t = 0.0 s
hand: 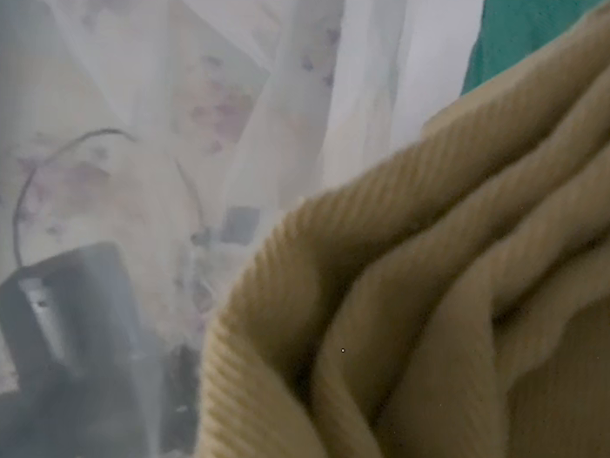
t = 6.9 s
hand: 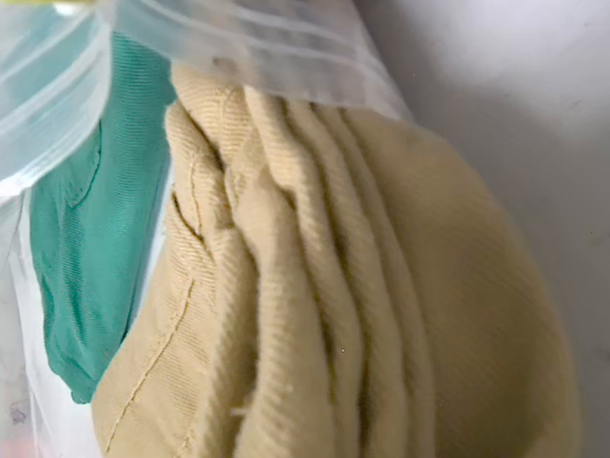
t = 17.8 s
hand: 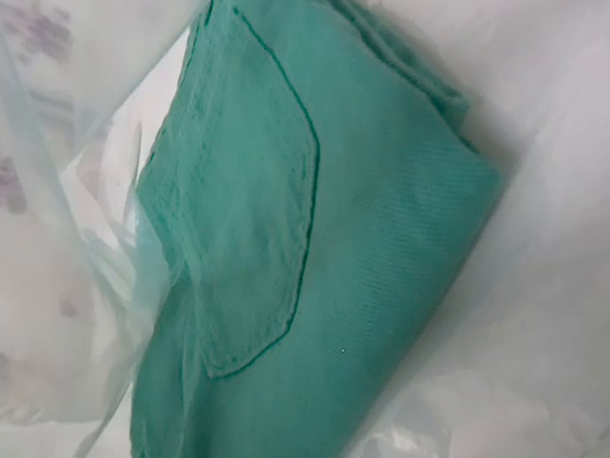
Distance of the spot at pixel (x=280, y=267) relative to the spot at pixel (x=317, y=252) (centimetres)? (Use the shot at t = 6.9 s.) 0.7 centimetres
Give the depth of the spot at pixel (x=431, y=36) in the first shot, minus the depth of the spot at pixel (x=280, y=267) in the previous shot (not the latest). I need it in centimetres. 36.0 centimetres
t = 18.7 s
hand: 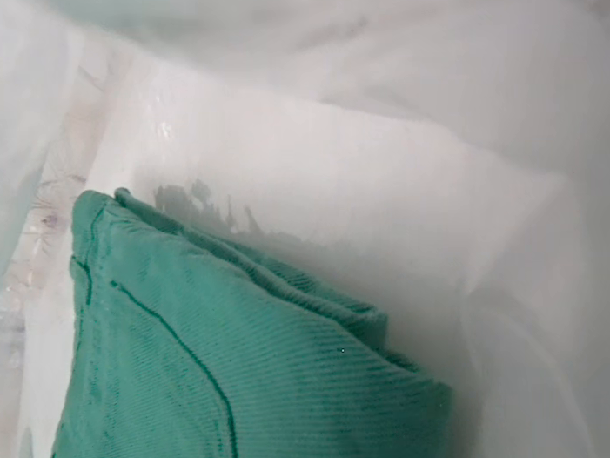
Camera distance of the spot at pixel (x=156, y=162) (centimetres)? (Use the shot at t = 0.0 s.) 72.8 centimetres
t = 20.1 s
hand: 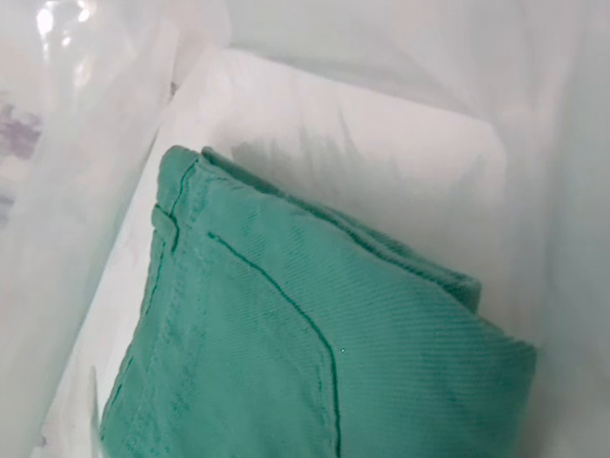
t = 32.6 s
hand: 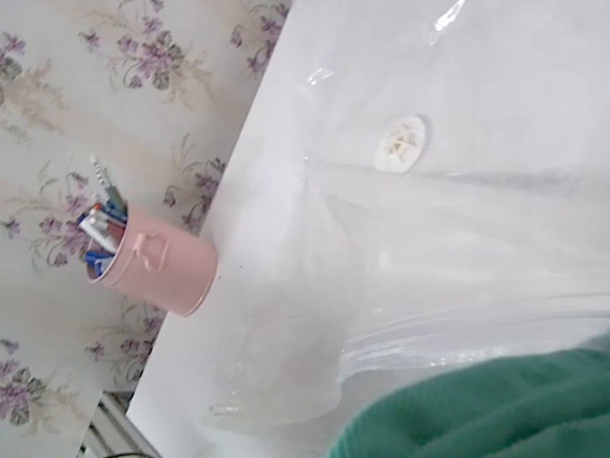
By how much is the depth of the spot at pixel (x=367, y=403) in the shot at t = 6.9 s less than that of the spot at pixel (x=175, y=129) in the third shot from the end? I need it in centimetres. 23.6 centimetres
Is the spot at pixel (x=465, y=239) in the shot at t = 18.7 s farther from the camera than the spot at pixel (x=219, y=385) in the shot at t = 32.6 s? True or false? False
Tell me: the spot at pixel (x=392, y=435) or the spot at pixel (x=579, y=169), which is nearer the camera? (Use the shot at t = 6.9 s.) The spot at pixel (x=392, y=435)
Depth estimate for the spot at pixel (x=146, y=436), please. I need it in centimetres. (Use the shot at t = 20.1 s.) 32.3 centimetres
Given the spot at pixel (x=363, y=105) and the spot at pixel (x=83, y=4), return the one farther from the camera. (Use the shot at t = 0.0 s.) The spot at pixel (x=83, y=4)
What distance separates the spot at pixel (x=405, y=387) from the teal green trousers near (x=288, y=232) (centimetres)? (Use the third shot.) 7.8 centimetres
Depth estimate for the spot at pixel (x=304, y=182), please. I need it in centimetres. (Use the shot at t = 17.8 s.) 22.6 centimetres
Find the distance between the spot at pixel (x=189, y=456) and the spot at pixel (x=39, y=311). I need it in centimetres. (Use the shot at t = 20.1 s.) 45.0 centimetres
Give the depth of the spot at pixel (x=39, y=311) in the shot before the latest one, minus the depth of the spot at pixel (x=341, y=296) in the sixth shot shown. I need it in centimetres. 16.3 centimetres
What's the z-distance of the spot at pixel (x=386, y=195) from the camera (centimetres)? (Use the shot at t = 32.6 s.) 49.9 centimetres
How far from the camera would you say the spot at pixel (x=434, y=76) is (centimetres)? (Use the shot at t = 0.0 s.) 43.3 centimetres
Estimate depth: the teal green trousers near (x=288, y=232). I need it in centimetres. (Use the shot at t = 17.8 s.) 23.2 centimetres
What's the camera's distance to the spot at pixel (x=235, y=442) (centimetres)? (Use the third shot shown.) 24.7 centimetres
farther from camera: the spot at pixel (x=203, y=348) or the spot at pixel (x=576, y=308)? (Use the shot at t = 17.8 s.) The spot at pixel (x=203, y=348)
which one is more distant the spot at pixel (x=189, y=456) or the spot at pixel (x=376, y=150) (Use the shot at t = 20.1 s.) The spot at pixel (x=189, y=456)
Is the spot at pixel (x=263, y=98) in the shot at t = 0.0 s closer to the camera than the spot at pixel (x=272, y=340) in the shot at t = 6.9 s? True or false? False
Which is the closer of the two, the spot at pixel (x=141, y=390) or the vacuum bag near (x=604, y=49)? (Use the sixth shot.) The vacuum bag near (x=604, y=49)
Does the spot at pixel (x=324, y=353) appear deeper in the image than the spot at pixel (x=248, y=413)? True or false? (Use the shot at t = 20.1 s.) False
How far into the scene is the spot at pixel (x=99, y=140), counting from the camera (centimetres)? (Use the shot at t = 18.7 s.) 47.6 centimetres
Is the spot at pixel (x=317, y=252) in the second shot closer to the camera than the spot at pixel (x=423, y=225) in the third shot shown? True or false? True
